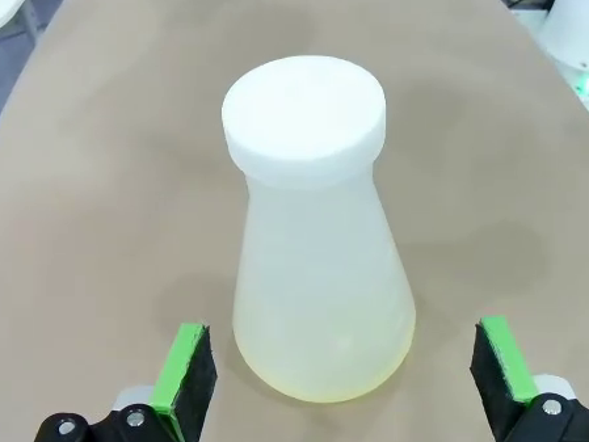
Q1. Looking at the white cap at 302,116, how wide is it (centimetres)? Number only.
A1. 5

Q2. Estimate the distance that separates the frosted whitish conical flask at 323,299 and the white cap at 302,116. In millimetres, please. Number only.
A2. 76

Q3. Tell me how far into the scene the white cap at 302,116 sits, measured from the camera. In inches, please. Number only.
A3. 5

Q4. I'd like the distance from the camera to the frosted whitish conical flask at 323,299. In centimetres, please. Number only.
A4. 18

